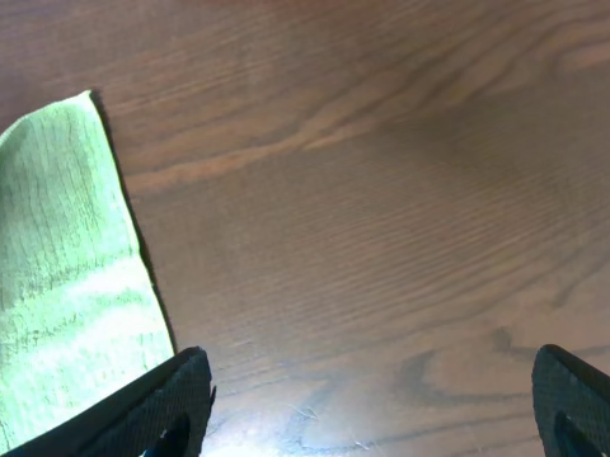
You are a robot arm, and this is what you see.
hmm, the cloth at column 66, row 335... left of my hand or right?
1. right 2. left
2
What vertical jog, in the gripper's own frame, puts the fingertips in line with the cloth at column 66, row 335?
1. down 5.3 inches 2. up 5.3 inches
1
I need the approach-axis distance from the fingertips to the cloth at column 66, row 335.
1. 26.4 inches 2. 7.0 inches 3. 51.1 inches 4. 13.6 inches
2
